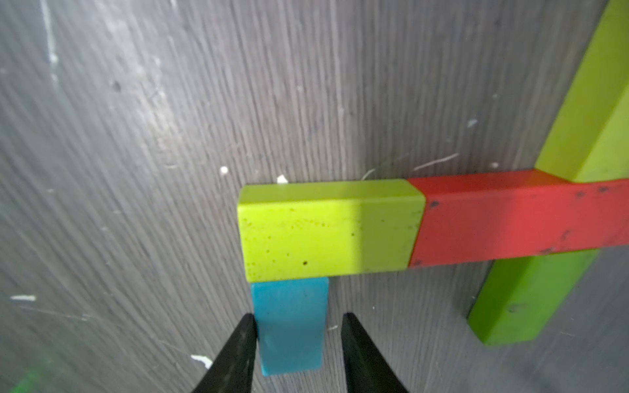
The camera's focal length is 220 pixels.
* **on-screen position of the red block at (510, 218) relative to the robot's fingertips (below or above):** above
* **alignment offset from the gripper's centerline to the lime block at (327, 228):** 0.01 meters to the right, then 0.05 meters up
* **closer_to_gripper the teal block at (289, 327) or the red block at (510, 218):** the teal block
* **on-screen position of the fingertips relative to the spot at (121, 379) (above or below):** above
